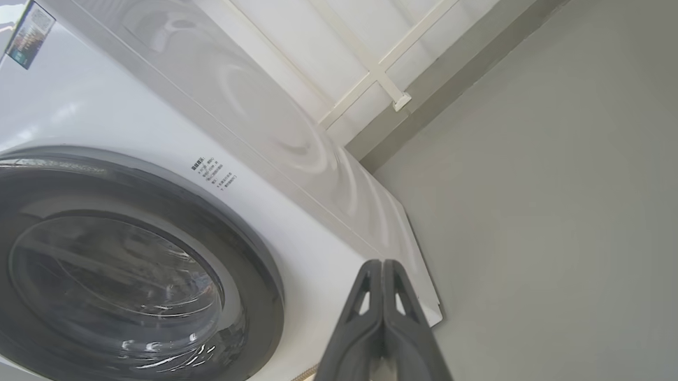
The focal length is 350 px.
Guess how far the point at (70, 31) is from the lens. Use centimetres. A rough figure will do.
38 centimetres.
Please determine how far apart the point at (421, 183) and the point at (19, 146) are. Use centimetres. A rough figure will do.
88 centimetres.
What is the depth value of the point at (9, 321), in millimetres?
543 millimetres.
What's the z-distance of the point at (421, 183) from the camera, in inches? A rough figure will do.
41 inches.
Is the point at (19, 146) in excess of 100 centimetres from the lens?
No.
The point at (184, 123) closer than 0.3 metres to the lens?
No.
